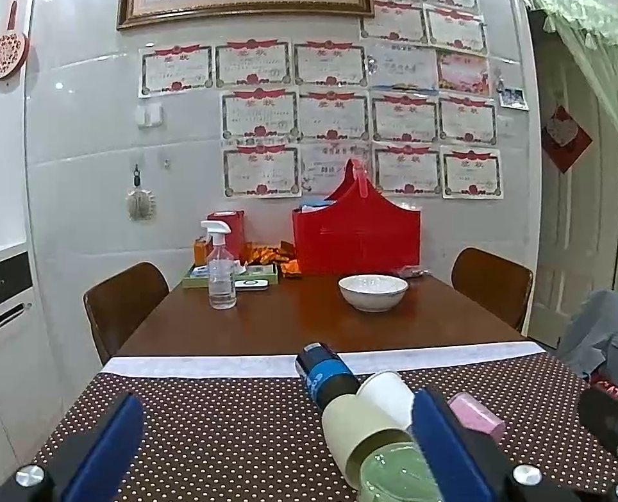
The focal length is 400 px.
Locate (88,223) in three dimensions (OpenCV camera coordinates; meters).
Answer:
(-0.841, -0.123, 1.346)

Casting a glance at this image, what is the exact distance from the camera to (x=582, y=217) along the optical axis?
6.427 ft

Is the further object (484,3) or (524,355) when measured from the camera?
(484,3)

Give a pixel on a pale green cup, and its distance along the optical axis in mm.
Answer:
(353,428), 360 mm

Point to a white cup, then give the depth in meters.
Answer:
(385, 393), 0.445 meters

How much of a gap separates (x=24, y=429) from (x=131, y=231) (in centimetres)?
88.9

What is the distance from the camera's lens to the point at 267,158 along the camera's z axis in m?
1.376

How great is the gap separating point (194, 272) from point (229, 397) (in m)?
0.725

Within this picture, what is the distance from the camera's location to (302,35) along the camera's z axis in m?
1.306

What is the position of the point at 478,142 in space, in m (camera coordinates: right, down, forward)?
(0.678, -0.440, 1.435)

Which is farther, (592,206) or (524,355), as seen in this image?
(592,206)

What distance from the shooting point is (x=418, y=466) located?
21.8cm

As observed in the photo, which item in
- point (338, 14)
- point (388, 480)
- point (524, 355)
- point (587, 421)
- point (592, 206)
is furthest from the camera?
point (592, 206)

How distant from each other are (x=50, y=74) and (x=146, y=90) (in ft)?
1.476

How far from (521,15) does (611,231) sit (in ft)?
4.175

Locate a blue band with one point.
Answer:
(325, 374)

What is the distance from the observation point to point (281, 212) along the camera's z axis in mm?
1414

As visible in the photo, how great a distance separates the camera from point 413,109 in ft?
4.566

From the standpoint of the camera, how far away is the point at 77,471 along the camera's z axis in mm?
66

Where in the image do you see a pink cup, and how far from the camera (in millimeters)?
(478, 417), 386 millimeters

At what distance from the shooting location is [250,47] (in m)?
1.296
